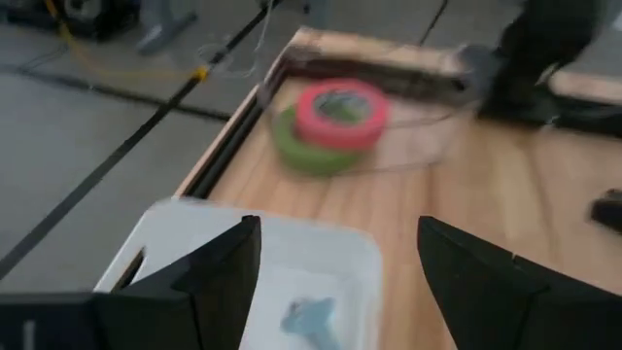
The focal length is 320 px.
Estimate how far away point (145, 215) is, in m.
0.261
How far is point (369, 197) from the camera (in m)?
0.381
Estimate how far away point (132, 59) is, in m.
2.183
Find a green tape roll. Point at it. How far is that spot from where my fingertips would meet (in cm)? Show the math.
Where the fingertips would meet: at (342, 232), depth: about 11.0 cm
Green tape roll: at (318, 160), depth: about 38.4 cm
Forward = object depth - fingertip depth = 38.4 - 11.0 = 27.4 cm
Right of the fingertips: about -0.4 cm
Down from the fingertips: about -3.9 cm
Total distance = sqrt(forward^2 + right^2 + down^2) = sqrt(27.4^2 + (-0.4)^2 + (-3.9)^2) = 27.7 cm
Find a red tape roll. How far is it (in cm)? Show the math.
Pixel: (331, 134)
Edge pixels: (296, 114), (387, 114)
Apparent size = 387 - 296 = 91 px
Real size: about 11.5 cm
Distance from the camera = focal length * real size / apparent size = 320 * 11.5 / 91 = 40.4 cm
